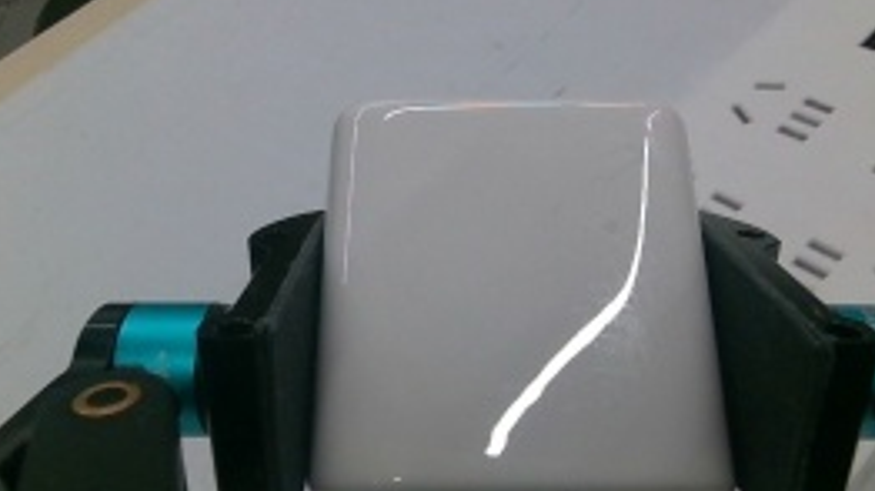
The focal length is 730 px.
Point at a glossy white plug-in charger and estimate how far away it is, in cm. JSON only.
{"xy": [522, 385], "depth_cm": 7.2}
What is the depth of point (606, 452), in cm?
7.0
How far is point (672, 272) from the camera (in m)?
0.076
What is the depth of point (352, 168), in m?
0.082
